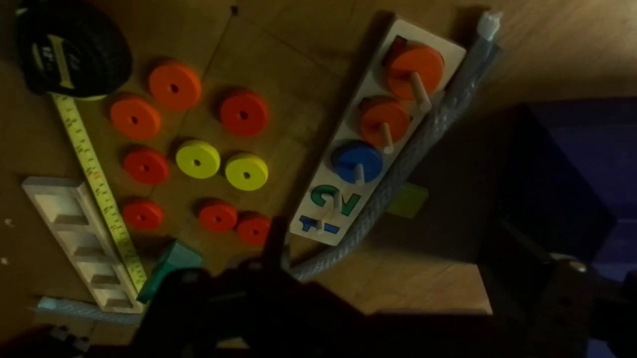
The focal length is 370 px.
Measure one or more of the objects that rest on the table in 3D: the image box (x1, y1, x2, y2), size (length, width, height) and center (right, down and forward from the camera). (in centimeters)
- wooden number peg board: [290, 17, 466, 245]; [21.1, 5.4, 5.5]; [3.2, -0.9, 28.5] cm

